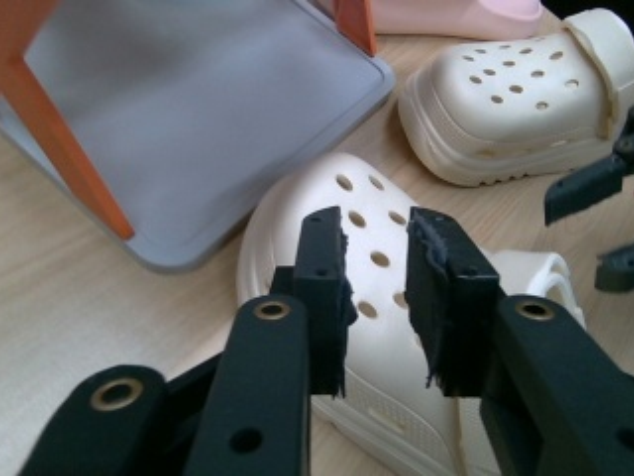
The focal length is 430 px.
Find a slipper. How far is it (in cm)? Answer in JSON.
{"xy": [516, 106], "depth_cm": 28.4}
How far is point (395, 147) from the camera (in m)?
0.324
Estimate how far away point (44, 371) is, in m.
0.193
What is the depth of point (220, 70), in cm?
29.4
